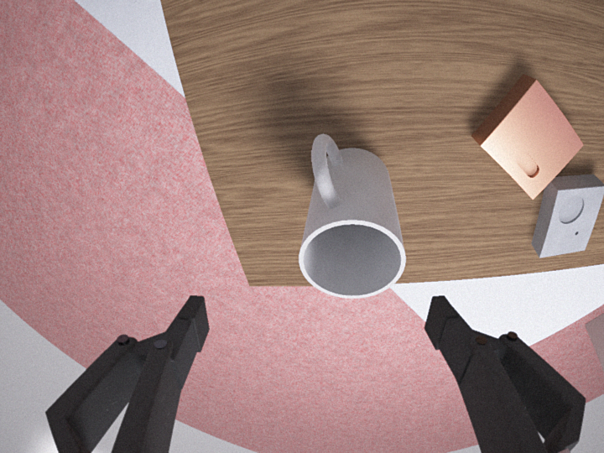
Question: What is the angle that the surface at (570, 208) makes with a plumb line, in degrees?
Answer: 90 degrees

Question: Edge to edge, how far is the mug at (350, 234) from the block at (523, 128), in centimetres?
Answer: 8.8 cm

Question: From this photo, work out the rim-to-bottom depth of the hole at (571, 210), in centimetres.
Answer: 0.3 cm

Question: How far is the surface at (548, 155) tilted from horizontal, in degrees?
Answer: 0 degrees

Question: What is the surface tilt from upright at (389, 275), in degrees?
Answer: 1 degree

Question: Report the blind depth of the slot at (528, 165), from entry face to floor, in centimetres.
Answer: 0.5 cm

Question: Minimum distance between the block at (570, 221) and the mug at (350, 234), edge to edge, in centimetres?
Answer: 17.9 cm

